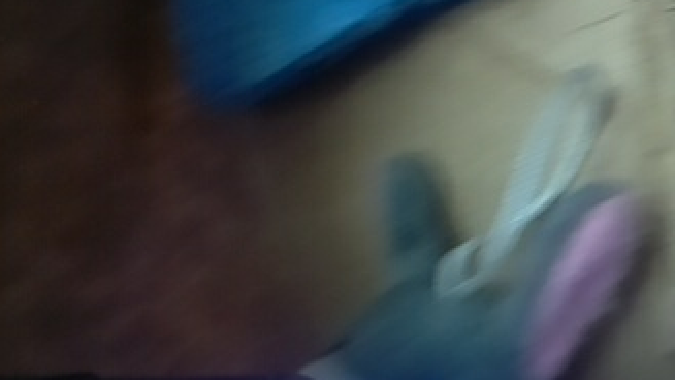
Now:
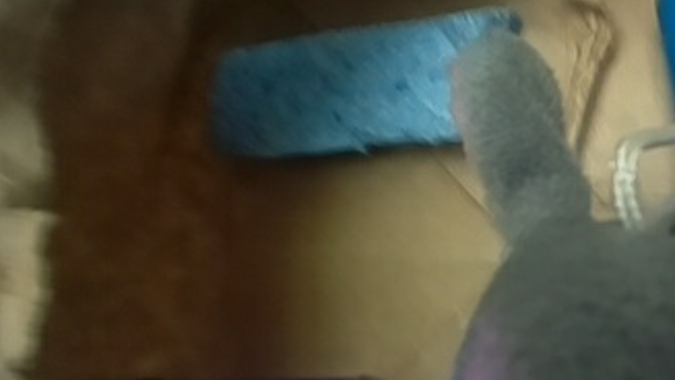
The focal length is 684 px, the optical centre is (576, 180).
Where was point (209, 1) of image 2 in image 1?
out of view
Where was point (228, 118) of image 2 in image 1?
[199, 51]
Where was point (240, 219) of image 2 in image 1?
[267, 194]
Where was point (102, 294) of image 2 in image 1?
[102, 323]
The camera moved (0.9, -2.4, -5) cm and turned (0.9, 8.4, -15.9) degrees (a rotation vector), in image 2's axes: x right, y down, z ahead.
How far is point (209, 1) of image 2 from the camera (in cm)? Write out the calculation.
Match in image 1: out of view, so can't triangulate
Estimated depth ≈ 15.8 cm
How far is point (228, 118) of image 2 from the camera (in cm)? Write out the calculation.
Match in image 1: (199, 51)
Lens distortion: too large to triangulate
Estimated depth ≈ 15.0 cm
